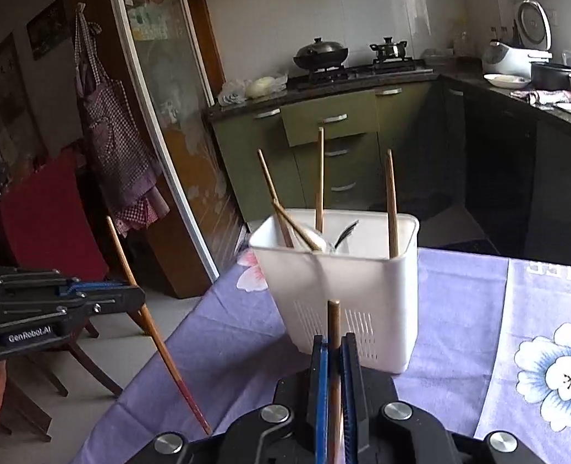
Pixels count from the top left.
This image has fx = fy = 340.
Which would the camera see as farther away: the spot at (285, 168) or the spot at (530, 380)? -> The spot at (285, 168) is the farther one.
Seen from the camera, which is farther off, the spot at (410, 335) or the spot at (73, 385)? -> The spot at (73, 385) is farther.
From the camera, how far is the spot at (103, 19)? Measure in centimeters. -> 101.9 cm, roughly.
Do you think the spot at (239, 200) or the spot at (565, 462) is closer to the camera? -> The spot at (565, 462), I think.
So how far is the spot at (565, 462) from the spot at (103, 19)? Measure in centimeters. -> It's about 168.5 cm.
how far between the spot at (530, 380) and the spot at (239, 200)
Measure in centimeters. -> That's roughly 190.3 cm.
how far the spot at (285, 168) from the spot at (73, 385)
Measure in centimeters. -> About 168.5 cm, straight-line.
